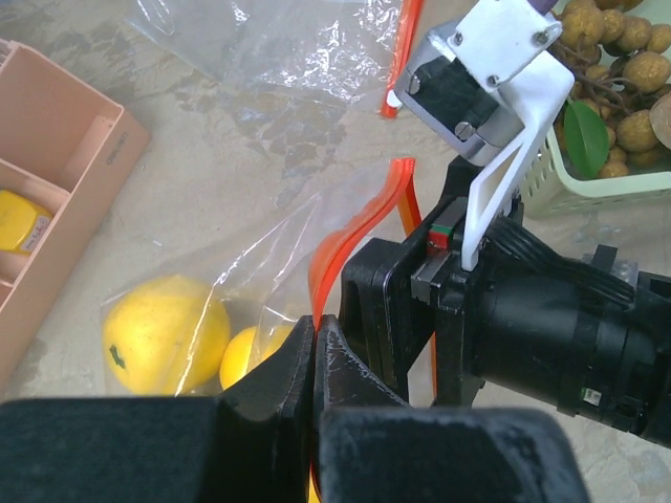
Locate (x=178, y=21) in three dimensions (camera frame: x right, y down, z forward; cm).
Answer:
(-15.7, -22.7, 39.2)

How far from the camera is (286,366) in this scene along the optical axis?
95 mm

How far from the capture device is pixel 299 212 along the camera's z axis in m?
0.34

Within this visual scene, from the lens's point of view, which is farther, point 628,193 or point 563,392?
point 628,193

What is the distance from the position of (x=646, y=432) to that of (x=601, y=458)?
18.9 cm

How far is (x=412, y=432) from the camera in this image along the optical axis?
0.03 metres

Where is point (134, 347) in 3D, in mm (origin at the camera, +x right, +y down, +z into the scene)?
(-136, 61, 267)

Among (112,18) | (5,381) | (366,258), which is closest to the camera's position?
(366,258)

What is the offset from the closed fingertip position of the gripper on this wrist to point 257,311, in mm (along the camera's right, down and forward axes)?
(-58, 20, 174)

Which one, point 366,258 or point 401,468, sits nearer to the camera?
point 401,468

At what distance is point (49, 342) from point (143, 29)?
0.988ft

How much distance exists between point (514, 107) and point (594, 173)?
158mm

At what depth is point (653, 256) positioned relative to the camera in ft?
1.01

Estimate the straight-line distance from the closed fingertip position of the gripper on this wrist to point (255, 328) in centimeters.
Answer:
16.1

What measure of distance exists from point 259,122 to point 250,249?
118 millimetres

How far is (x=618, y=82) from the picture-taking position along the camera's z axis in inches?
10.97

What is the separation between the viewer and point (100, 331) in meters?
0.33

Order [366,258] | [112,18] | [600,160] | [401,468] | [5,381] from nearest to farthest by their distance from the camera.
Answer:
[401,468] < [366,258] < [600,160] < [5,381] < [112,18]

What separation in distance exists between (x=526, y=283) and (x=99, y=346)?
32.5cm

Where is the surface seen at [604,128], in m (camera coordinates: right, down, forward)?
(0.154, -0.074, 0.235)

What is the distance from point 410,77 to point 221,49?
0.32m

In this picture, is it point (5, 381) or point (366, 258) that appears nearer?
point (366, 258)

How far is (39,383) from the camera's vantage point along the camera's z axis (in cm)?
32.3

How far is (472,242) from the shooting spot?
5.40 inches

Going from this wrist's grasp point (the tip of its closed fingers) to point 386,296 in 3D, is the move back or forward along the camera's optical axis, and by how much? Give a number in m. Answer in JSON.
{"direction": "back", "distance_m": 0.021}

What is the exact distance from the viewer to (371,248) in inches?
5.48

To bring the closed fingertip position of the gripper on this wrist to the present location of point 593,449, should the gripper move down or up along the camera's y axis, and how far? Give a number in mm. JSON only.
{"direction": "down", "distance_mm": 109}
